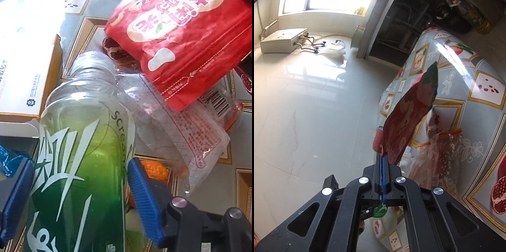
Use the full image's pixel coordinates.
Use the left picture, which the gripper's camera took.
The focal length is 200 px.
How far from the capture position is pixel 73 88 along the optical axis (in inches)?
4.76

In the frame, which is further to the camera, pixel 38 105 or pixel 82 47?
pixel 82 47

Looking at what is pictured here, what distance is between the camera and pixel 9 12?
0.27 m

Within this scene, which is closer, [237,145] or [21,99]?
[21,99]

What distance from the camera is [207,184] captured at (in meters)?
0.18

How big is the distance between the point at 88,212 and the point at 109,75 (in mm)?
95

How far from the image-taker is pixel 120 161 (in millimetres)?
107

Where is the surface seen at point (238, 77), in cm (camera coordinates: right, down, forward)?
(16.7, -6.4, 25.4)

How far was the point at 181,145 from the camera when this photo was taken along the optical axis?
156 mm

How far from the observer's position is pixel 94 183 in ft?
0.30

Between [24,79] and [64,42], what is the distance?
10.0 centimetres

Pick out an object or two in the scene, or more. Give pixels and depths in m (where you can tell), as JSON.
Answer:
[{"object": "red snack bag", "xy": [190, 30]}, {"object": "green bottle", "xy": [78, 189], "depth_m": 0.089}]

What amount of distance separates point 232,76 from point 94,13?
0.23 m

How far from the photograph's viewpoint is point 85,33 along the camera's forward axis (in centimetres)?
25.5

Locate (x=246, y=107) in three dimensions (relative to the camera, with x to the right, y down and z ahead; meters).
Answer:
(0.161, -0.020, 0.233)

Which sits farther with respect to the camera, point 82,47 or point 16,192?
point 82,47

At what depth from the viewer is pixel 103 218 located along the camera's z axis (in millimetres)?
87
